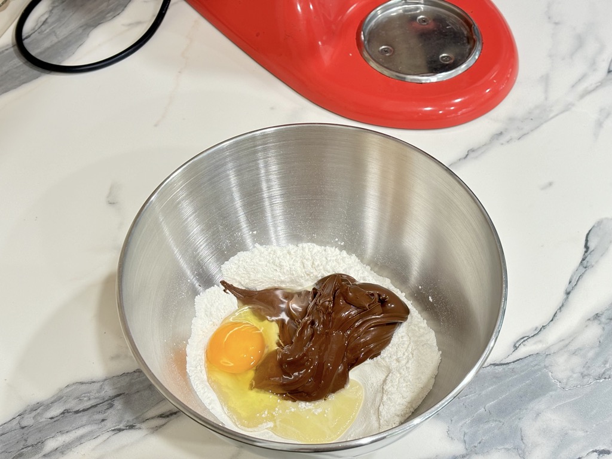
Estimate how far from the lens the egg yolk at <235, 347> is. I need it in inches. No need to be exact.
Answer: about 23 in
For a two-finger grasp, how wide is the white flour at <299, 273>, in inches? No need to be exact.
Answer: about 6 in
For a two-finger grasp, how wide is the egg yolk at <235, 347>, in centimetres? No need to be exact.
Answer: about 4 cm
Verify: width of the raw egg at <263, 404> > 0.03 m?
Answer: yes
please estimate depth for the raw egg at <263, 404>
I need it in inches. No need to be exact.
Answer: about 22 in
